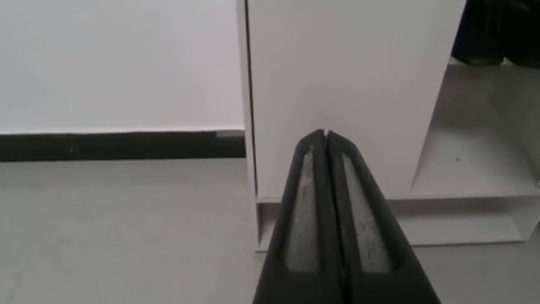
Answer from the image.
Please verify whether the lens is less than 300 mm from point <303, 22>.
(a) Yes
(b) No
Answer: (b) No
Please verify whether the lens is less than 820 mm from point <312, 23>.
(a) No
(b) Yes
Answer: (b) Yes
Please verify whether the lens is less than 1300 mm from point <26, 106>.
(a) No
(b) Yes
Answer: (b) Yes
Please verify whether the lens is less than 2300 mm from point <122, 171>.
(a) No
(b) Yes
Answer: (b) Yes
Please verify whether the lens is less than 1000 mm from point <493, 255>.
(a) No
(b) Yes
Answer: (b) Yes
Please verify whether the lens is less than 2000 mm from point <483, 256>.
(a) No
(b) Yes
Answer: (b) Yes
